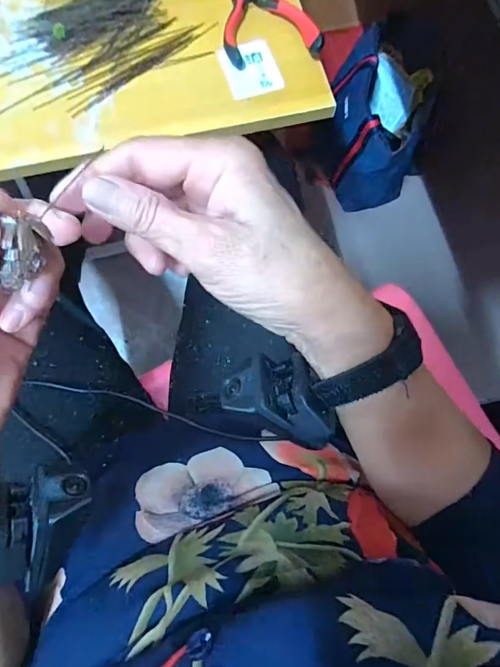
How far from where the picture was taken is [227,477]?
293 millimetres

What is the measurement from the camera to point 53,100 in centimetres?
39.3

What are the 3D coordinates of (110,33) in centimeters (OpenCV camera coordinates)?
(-13.4, -28.8, 40.9)

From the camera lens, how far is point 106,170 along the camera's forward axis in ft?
0.593

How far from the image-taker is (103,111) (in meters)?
0.389

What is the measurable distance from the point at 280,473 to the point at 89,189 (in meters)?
0.220

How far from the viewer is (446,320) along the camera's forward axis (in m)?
0.917

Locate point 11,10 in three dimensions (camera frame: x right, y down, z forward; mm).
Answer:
(-233, -315, 416)

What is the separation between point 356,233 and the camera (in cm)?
88.6

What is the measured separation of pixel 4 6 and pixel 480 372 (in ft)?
3.135

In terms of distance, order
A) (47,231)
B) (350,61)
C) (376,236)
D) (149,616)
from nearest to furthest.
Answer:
(47,231), (149,616), (350,61), (376,236)

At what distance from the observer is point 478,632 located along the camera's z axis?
16.3cm

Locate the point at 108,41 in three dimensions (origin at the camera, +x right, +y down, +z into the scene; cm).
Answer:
(-13.5, -28.0, 40.8)

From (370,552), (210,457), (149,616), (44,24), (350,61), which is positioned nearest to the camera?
(149,616)

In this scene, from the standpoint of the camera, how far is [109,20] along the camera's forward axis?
0.411 m

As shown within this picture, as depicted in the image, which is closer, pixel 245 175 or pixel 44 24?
pixel 245 175

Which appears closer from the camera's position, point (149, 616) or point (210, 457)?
point (149, 616)

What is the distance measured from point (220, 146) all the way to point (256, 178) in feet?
0.071

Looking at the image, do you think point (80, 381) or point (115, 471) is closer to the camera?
point (115, 471)

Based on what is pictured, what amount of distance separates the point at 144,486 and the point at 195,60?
38.6cm

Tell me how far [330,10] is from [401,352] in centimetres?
114.5

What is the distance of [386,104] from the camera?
835mm

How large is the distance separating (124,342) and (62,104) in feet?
1.723
